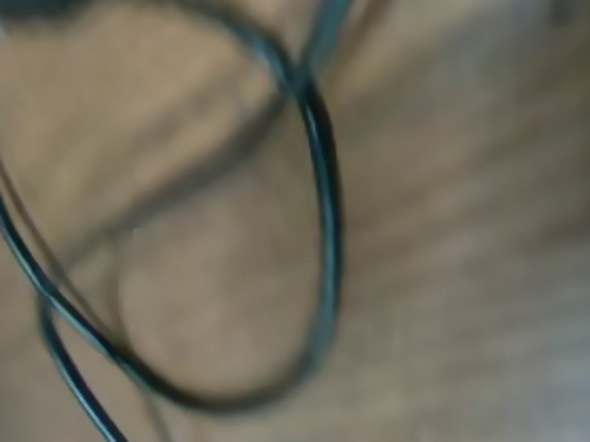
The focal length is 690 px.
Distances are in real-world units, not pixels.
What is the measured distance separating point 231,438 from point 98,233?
72 mm

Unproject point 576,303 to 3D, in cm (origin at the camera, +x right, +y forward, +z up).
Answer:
(5.4, 13.4, -1.6)

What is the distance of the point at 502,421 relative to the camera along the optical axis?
152 mm

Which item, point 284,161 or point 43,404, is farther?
point 43,404

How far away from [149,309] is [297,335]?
52 mm

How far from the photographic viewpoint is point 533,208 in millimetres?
132

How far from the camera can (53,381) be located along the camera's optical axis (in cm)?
24.5

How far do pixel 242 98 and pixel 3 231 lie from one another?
0.117m

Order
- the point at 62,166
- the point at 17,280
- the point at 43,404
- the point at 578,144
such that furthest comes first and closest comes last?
the point at 43,404 → the point at 17,280 → the point at 62,166 → the point at 578,144

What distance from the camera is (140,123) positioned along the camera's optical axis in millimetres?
178

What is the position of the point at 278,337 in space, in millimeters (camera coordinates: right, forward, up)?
(-5, 179, -30)

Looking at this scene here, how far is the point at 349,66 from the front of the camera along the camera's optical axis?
14.1 cm

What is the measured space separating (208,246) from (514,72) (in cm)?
9.0

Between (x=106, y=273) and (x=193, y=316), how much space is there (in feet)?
0.110

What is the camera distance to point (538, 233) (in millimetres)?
133

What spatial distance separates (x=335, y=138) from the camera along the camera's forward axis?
14.9 cm

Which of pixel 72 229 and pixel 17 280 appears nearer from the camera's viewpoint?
pixel 72 229

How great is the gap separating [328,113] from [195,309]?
0.074 m

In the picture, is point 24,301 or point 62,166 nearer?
point 62,166

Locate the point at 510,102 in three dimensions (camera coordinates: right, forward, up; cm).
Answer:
(3.9, 12.7, 2.2)

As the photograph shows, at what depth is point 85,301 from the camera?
8.58 inches

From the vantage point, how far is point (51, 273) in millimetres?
222

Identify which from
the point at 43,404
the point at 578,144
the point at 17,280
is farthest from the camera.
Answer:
the point at 43,404
